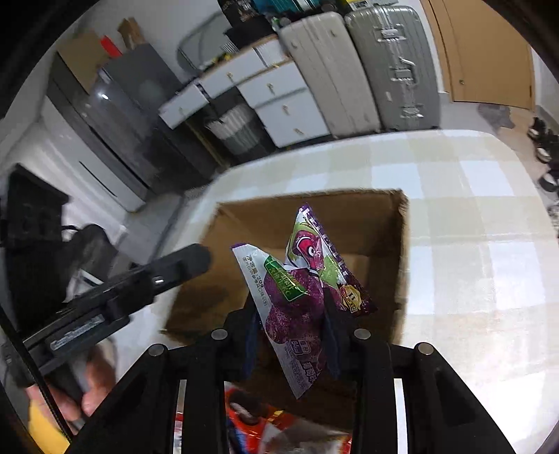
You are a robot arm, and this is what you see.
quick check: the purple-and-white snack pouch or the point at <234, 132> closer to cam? The purple-and-white snack pouch.
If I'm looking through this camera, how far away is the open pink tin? No open pink tin in this image.
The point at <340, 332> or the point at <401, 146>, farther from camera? The point at <401, 146>.
